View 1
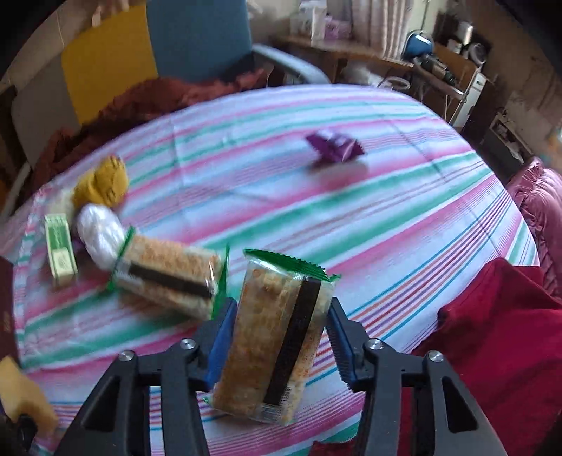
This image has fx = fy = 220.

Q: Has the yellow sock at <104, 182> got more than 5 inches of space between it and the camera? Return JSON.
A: {"answer": true}
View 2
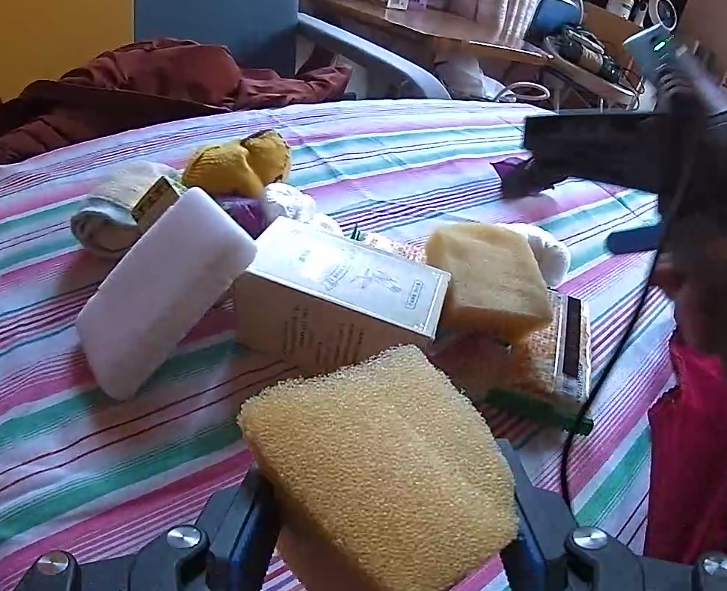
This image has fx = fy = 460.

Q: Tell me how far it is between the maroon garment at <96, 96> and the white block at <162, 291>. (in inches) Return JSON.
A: {"answer_in": 15.5}
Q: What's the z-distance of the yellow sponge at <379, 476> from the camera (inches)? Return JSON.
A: {"answer_in": 3.4}
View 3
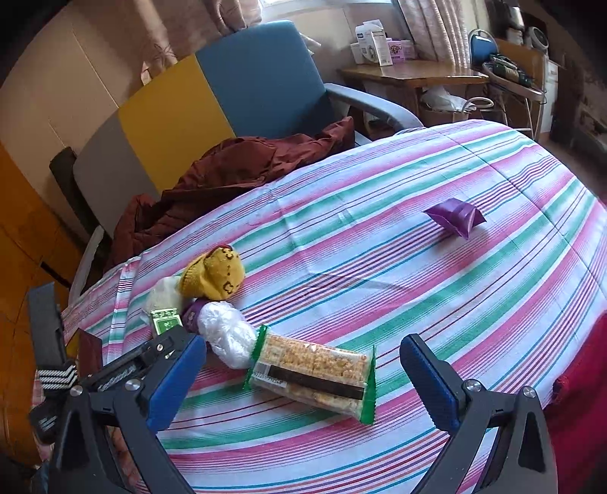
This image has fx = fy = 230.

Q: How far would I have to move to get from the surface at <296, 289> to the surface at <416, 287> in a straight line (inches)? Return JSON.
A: {"answer_in": 4.7}
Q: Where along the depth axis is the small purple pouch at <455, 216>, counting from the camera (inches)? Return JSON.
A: {"answer_in": 7.6}
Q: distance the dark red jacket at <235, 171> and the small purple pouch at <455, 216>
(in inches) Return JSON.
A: {"answer_in": 15.8}
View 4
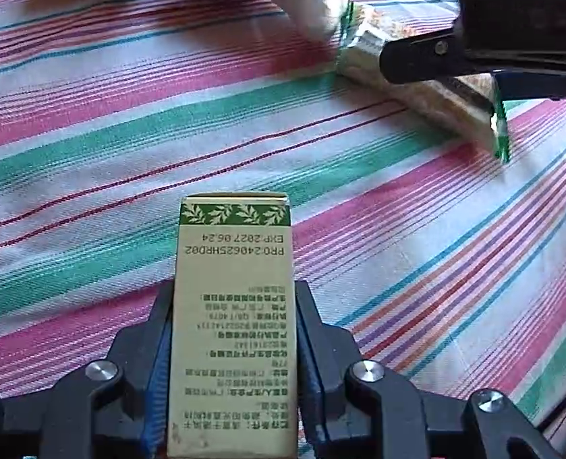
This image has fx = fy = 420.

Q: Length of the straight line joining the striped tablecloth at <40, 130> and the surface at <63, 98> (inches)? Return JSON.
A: {"answer_in": 0.7}
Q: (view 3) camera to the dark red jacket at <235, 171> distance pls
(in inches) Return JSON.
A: {"answer_in": 17.1}
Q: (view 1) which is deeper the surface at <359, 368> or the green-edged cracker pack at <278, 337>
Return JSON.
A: {"answer": "green-edged cracker pack at <278, 337>"}
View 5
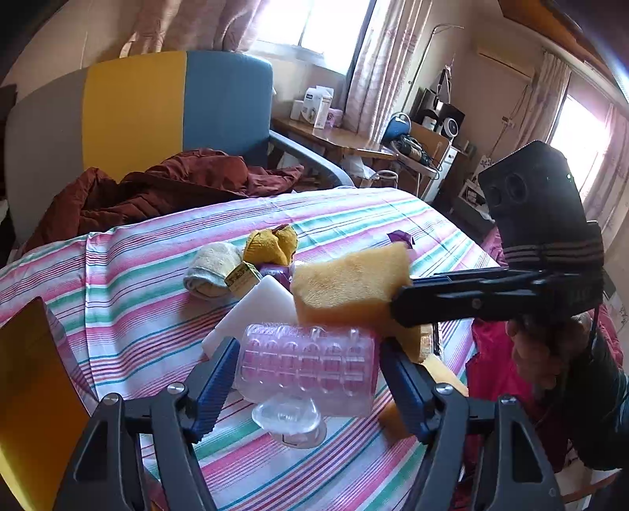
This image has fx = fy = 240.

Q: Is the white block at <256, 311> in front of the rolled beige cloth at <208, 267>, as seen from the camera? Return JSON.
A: {"answer": true}
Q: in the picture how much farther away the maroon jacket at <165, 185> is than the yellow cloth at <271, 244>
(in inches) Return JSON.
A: {"answer_in": 4.2}
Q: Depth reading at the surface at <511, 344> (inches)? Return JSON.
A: {"answer_in": 10.8}
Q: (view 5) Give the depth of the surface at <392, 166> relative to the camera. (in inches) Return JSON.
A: {"answer_in": 64.7}
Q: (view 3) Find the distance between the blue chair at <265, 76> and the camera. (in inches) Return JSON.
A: {"answer_in": 23.8}
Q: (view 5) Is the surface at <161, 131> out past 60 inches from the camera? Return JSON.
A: {"answer": false}
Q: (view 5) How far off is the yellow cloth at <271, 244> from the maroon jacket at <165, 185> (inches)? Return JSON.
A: {"answer_in": 11.9}
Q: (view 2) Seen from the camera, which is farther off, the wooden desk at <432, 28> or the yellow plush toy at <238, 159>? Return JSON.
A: {"answer": "wooden desk"}
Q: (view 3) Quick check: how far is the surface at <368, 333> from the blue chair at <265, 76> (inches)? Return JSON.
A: {"answer_in": 33.3}
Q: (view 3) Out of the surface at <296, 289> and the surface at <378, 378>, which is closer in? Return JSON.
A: {"answer": "surface at <378, 378>"}
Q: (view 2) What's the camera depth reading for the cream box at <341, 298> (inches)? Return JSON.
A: {"answer_in": 7.9}
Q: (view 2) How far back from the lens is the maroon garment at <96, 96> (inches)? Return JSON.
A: {"answer_in": 16.8}
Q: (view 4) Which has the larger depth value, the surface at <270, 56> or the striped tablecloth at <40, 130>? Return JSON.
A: {"answer": "surface at <270, 56>"}
